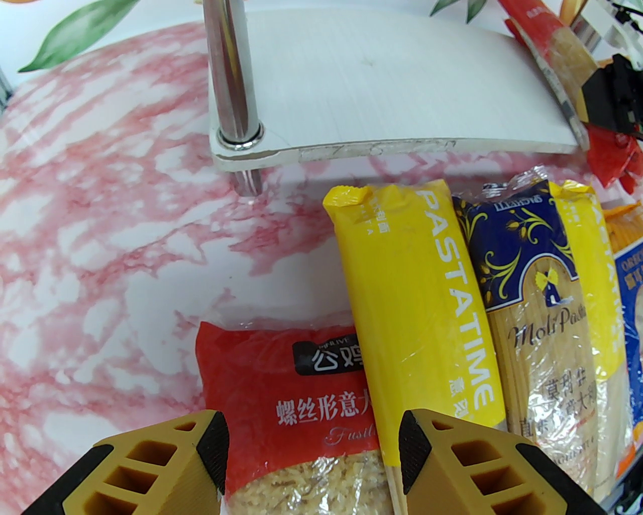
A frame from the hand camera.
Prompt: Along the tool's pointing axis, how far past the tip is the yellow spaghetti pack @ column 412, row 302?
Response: 73 mm

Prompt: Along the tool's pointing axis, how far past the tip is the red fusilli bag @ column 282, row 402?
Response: 53 mm

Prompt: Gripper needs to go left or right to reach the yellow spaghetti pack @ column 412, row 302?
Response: Right

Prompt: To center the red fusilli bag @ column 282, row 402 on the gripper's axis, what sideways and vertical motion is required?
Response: Left: 8 mm, then down: 58 mm

